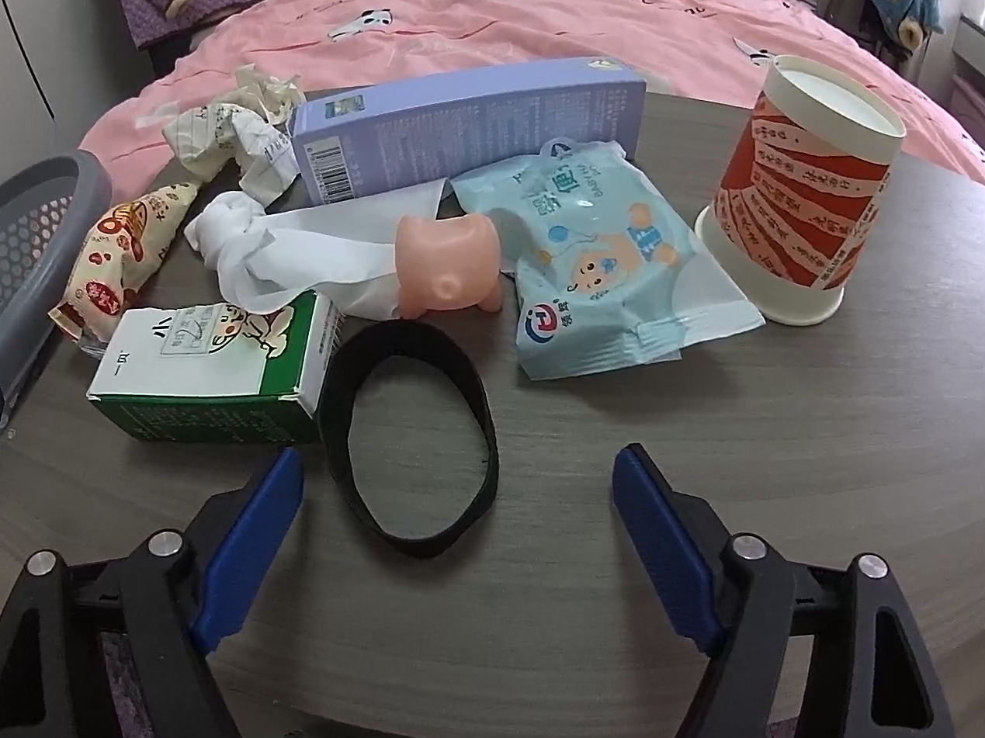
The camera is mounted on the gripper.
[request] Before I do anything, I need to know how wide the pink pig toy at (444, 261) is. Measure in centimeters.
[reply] 2.8 cm
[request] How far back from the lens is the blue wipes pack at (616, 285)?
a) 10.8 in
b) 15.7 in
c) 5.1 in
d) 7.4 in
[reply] c
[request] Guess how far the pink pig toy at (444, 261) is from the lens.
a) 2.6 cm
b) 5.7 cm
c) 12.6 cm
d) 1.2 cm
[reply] c
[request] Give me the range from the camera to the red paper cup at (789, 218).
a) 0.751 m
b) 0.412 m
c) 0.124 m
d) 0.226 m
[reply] c
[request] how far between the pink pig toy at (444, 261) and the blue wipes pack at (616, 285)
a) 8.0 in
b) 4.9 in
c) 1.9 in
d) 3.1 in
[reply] c
